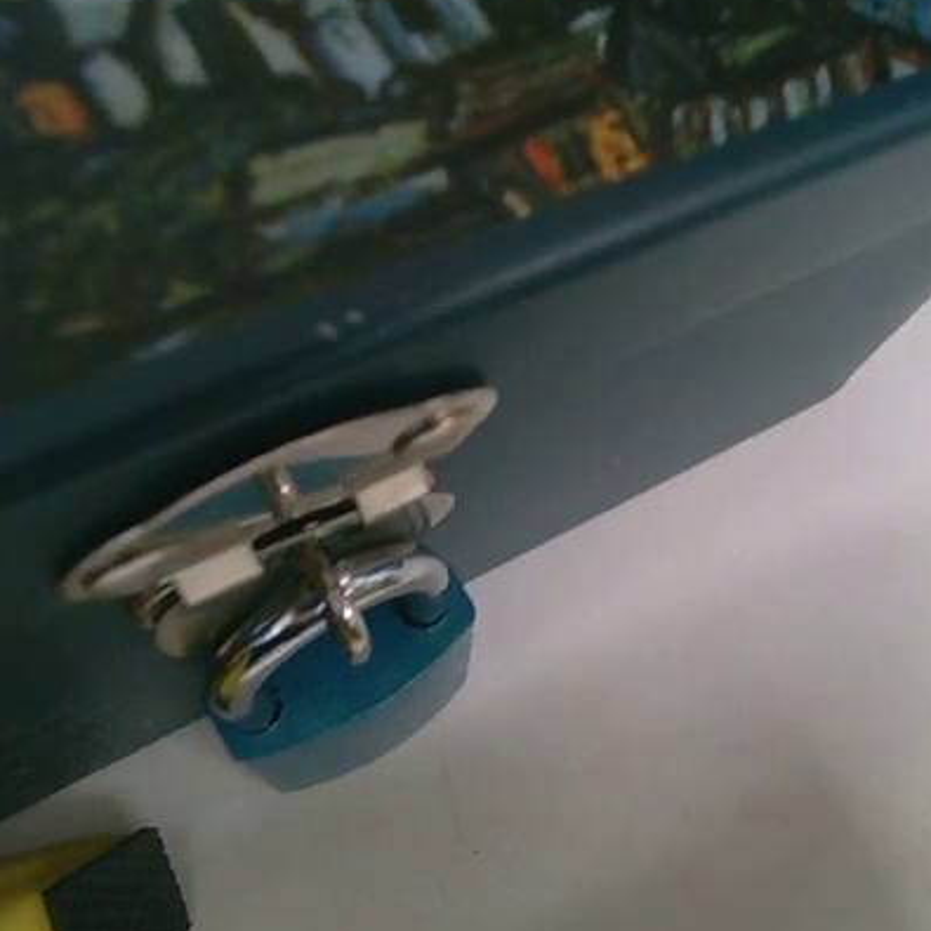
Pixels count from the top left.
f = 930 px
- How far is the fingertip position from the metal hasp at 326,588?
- 1.7 in
